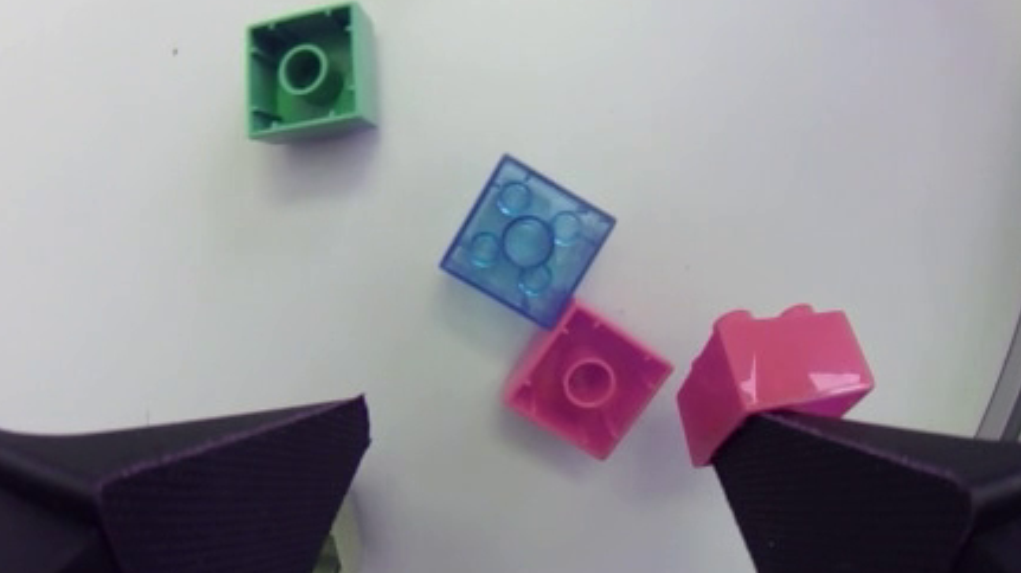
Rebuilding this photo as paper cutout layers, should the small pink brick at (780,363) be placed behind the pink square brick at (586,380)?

No.

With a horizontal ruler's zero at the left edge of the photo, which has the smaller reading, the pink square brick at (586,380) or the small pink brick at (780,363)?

The pink square brick.

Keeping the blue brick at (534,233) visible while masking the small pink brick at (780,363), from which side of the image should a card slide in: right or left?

Right.

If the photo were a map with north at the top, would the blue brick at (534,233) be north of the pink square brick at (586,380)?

Yes.

